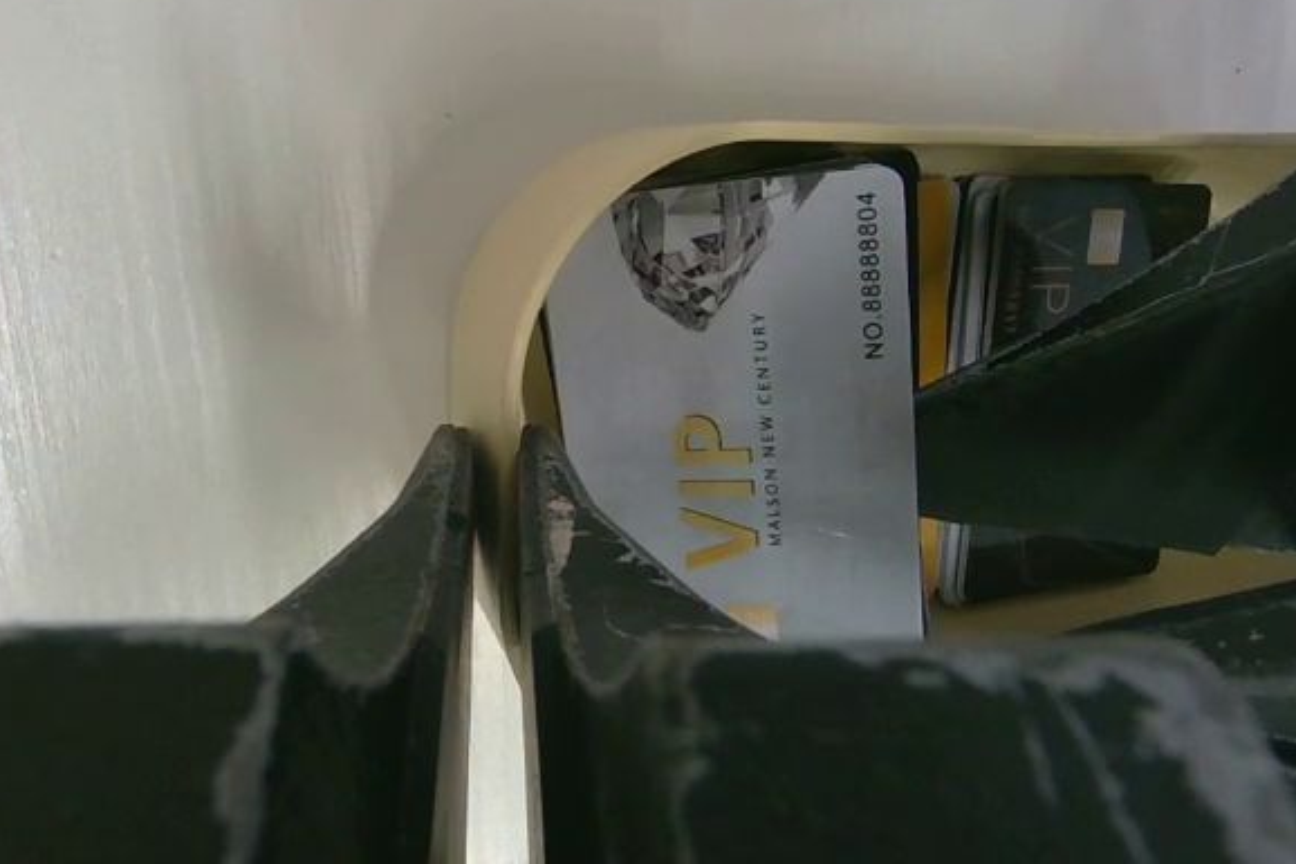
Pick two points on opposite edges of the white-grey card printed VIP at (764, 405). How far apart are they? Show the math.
Physical size ≈ 5.3 cm
Endpoints: (560, 414), (912, 399)
Size in pixels = √((912 − 560)² + (414 − 399)²) = 352 px
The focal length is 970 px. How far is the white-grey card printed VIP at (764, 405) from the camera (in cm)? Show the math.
Depth = focal length × physical size ÷ size in pixels = 970 × 5.3 ÷ 352 = 14.6 cm
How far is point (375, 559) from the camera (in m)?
0.092
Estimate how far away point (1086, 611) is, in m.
0.182
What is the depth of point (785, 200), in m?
0.142
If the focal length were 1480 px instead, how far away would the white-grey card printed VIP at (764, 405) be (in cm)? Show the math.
Depth = focal length × physical size ÷ size in pixels = 1480 × 5.3 ÷ 352 = 22.3 cm
